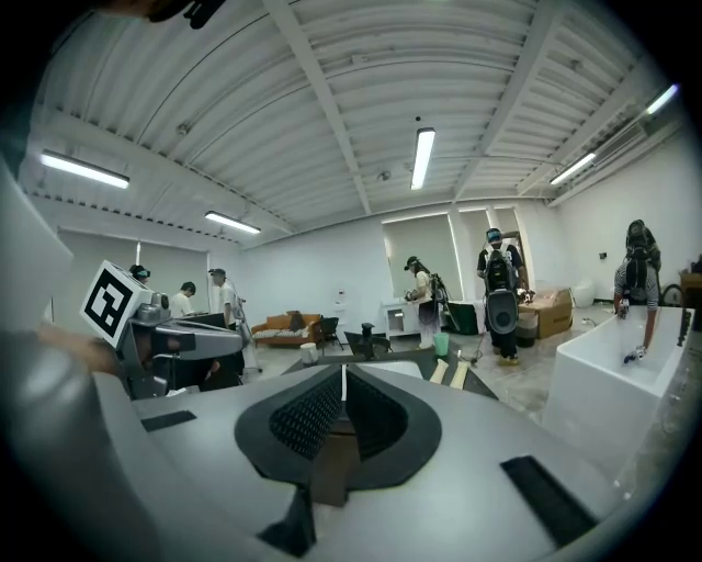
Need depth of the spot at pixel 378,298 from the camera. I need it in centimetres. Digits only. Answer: 355.2
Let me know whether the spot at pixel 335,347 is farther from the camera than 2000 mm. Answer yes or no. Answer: yes
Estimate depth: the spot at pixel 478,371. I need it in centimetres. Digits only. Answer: 147.5
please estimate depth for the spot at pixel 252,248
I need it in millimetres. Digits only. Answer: 4321
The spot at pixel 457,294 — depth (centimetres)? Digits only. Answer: 327.8
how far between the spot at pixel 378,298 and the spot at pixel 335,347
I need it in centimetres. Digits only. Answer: 138.8
